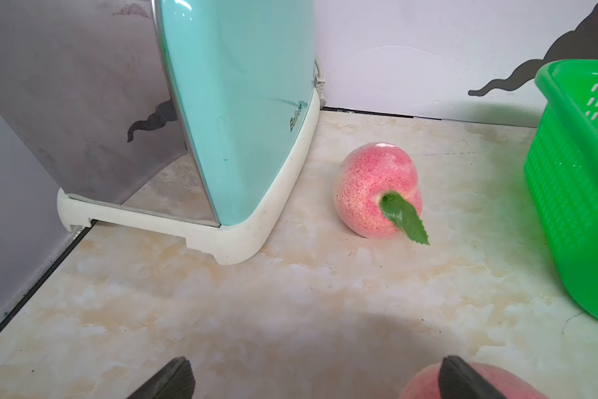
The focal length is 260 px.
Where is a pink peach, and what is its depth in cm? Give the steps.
Location: (378, 169)
Endpoints: (368, 144), (384, 236)
Apparent size = √((384 - 368)² + (236 - 144)²) = 93 px
Physical size ≈ 6.7 cm
Depth = focal length · physical size / apparent size = 260 · 6.7 / 93 = 18.7 cm
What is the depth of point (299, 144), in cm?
27.0
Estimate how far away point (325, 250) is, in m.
0.221
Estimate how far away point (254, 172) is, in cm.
18.5
